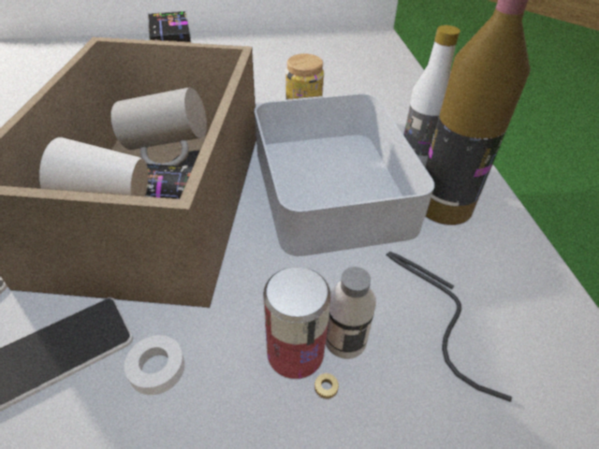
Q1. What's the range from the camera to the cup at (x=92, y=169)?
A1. approximately 0.538 m

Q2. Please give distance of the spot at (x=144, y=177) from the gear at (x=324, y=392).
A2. approximately 0.351 m

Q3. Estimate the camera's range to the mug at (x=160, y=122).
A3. approximately 0.620 m

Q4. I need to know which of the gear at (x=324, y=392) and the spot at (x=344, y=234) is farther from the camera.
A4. the spot at (x=344, y=234)

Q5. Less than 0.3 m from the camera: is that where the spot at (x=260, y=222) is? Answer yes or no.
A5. no

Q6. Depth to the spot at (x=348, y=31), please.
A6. approximately 1.184 m

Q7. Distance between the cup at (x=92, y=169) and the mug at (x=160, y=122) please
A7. approximately 0.126 m

